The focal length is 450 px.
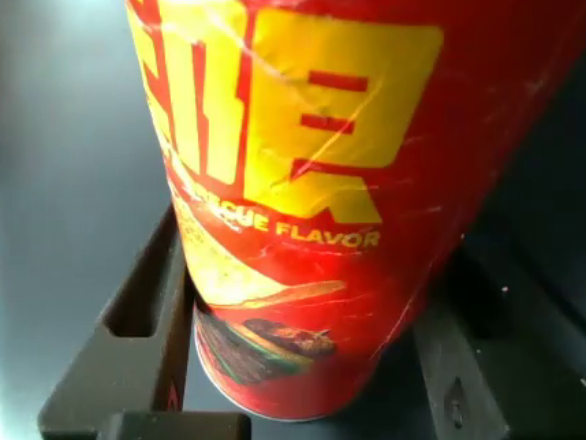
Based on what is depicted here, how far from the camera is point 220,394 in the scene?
160 millimetres

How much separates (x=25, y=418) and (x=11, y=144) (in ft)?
0.474

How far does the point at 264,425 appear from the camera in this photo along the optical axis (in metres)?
0.157

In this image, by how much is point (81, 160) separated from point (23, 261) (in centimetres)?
6.0

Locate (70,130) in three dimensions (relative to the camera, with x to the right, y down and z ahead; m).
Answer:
(-0.121, -0.048, 0.235)

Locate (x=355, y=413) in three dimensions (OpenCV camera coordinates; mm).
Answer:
(22, 69, 161)

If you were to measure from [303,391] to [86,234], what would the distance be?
130mm

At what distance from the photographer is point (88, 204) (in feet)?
0.684

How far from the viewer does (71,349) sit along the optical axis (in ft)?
0.556

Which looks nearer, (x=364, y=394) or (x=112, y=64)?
(x=364, y=394)

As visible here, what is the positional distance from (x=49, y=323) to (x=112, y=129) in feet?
0.358

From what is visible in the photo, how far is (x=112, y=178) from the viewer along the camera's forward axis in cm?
21.7

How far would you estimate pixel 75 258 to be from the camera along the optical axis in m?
0.192

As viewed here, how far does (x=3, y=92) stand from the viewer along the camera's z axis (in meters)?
0.252

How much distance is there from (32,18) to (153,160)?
16.7cm

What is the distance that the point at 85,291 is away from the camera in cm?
18.4

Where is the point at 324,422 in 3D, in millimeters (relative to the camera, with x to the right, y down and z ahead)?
(11, 72, 159)

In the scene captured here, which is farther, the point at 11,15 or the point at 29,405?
the point at 11,15

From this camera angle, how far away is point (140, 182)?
217 mm

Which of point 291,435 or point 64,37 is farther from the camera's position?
point 64,37

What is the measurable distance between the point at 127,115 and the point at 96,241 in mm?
81
